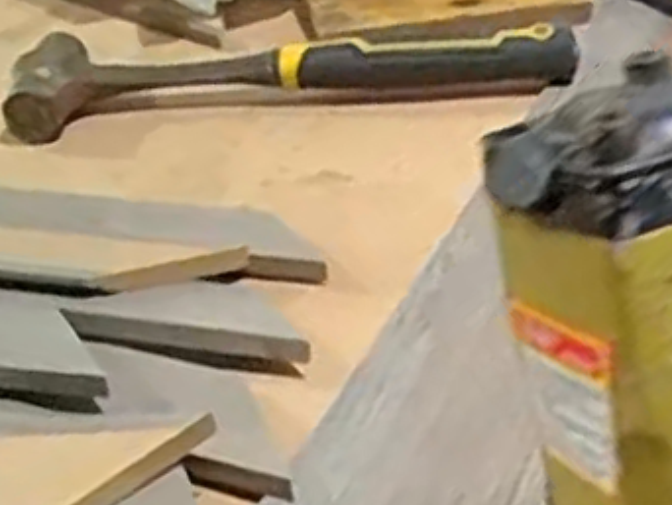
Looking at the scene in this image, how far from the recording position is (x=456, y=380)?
392mm

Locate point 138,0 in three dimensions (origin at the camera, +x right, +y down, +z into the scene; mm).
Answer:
(-120, -153, 707)

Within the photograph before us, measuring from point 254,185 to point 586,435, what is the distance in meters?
0.352

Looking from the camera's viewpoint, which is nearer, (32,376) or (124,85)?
(32,376)

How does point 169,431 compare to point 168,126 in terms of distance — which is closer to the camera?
point 169,431

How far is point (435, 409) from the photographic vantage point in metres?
0.383

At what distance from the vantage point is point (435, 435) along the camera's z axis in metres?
0.374

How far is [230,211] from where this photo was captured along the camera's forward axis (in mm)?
495

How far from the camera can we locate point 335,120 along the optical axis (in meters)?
0.574

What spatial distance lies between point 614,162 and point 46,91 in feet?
1.476

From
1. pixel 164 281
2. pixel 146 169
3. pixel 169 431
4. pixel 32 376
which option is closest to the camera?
pixel 169 431

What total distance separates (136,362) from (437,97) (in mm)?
238

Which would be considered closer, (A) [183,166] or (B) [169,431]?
(B) [169,431]

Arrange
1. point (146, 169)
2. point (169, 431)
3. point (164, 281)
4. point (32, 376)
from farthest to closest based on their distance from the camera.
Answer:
point (146, 169) > point (164, 281) > point (32, 376) > point (169, 431)

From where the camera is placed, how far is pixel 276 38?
707mm

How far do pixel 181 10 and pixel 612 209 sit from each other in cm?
53.8

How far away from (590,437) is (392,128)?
15.12 inches

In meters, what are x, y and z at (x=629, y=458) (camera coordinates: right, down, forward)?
(0.045, 0.031, 0.180)

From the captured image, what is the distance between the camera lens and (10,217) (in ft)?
1.598

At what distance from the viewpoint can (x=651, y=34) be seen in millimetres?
620

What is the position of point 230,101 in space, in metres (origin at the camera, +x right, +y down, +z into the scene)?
(-0.053, -0.077, 0.593)

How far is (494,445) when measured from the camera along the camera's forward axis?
366 mm

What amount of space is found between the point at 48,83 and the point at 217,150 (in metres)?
0.091
